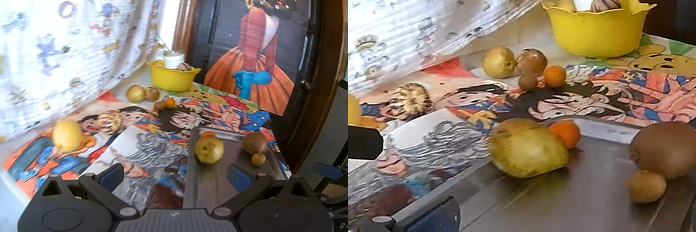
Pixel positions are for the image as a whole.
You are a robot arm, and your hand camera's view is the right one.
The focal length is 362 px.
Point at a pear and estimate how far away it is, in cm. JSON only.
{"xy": [529, 148], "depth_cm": 28.9}
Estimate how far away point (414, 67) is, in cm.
50.2
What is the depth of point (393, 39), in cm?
45.2
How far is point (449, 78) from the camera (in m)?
0.56
